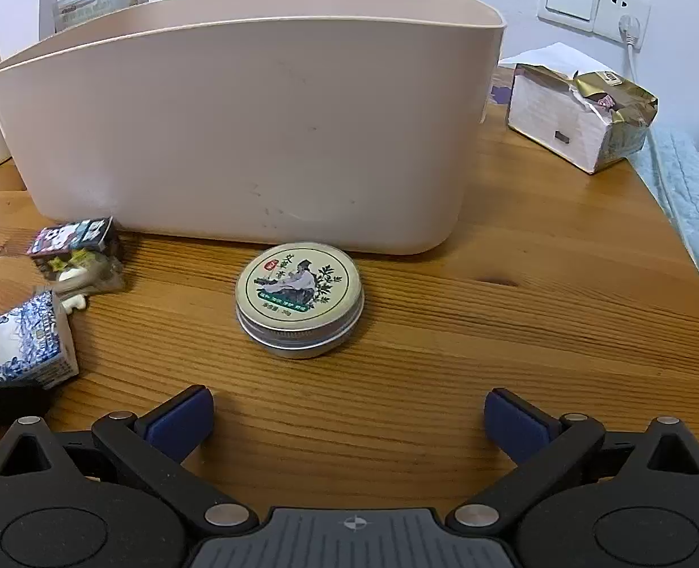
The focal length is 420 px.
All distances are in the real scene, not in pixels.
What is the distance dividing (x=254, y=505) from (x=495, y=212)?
8.37 inches

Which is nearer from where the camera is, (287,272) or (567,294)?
(287,272)

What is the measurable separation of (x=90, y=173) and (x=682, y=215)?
0.516 m

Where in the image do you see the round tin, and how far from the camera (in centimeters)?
(300, 297), 16.7 centimeters

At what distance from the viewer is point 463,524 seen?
5.5 cm

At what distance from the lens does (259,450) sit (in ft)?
0.462

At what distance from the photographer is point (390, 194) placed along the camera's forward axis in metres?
0.177

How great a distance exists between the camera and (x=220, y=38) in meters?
0.128

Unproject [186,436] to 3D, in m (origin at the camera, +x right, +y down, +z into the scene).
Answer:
(-0.046, 0.042, 0.106)

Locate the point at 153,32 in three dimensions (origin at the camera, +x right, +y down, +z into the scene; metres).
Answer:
(-0.074, -0.095, 0.126)

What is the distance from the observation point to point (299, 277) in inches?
6.90

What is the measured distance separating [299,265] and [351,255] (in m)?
0.043

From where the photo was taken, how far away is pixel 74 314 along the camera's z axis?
0.183 meters

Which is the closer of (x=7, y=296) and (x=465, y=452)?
(x=465, y=452)

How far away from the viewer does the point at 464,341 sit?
178 mm

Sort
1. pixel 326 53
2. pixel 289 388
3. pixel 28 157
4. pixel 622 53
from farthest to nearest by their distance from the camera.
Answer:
pixel 622 53
pixel 28 157
pixel 289 388
pixel 326 53

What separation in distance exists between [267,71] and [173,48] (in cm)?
3.9

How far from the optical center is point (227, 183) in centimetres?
18.1
